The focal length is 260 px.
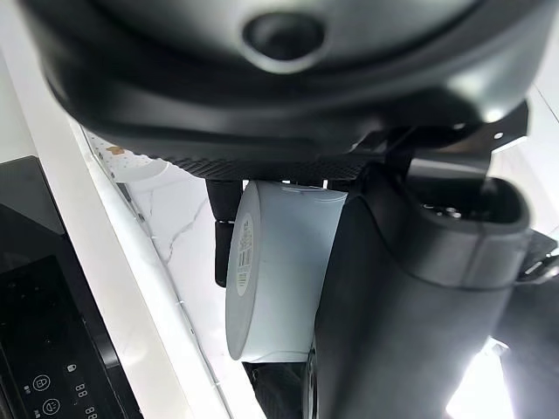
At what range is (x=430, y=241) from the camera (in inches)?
2.03

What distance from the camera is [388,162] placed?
2.55 inches

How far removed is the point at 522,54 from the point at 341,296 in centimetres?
6.5

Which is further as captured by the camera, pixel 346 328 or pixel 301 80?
pixel 346 328

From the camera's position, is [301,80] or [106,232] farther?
[106,232]

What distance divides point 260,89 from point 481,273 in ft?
0.18

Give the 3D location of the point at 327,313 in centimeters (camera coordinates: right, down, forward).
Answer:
(1.1, 2.9, 8.2)

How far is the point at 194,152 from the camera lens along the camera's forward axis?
0.214 ft

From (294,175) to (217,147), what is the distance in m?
0.04

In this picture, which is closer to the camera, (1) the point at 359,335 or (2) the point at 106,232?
(1) the point at 359,335

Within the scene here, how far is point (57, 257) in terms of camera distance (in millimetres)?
267

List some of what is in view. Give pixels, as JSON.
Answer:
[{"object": "mug", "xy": [279, 271]}]

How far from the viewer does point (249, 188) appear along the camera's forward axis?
0.11m

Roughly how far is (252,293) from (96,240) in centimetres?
24.9

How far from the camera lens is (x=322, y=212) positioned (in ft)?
0.31

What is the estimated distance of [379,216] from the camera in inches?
2.45

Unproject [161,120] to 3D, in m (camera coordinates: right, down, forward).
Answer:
(-0.027, -0.020, 0.055)

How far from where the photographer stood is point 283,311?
0.09 metres
